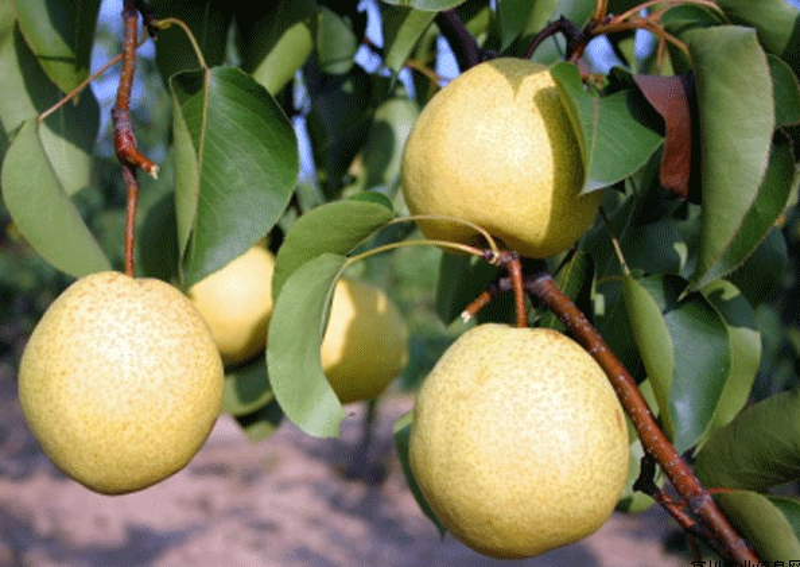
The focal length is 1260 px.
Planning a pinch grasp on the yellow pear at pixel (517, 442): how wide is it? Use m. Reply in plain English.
The real-world width of the yellow pear at pixel (517, 442) is close to 0.082 meters.
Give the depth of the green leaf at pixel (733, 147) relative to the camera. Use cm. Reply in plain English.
Seen from the camera, the green leaf at pixel (733, 147) lies at a depth of 45.6 centimeters.
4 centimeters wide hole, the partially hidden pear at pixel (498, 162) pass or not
No
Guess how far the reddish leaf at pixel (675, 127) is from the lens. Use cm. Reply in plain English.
Seen from the camera, the reddish leaf at pixel (675, 127) lies at a depth of 47.8 centimeters.
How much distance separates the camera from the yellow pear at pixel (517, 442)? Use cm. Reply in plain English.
The distance between the lens and the yellow pear at pixel (517, 442) is 47.0 centimeters.
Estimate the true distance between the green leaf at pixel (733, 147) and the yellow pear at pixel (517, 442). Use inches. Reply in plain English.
The straight-line distance between the green leaf at pixel (733, 147) and the yellow pear at pixel (517, 442) is 5.2 inches.
